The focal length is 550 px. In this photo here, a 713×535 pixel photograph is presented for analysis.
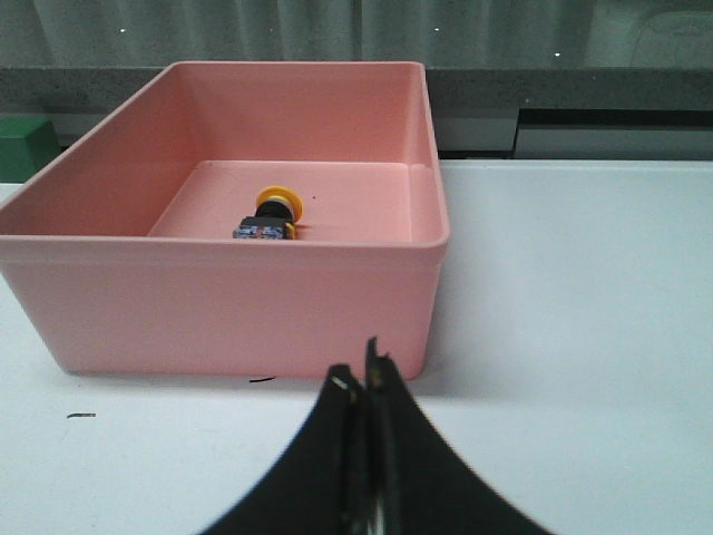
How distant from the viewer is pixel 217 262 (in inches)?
10.61

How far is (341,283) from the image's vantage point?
27.3 cm

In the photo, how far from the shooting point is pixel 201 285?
0.917ft

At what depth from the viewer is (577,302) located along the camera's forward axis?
38.0cm

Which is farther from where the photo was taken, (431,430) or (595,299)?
(595,299)

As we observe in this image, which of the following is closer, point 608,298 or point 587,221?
point 608,298

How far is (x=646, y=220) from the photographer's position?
468 millimetres

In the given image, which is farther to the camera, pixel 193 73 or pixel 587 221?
pixel 193 73

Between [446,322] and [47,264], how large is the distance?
0.771ft

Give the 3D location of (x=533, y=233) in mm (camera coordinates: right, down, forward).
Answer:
(149, -17, 456)

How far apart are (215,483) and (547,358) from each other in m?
0.20

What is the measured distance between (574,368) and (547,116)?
314 millimetres

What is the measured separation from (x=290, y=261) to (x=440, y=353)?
0.13m

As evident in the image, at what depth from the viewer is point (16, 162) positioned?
21.02 inches

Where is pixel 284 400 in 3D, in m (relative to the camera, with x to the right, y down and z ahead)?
(-0.039, 0.082, 0.310)

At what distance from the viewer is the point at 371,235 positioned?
0.45m

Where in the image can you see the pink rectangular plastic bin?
(224, 307)

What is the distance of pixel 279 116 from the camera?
544 mm
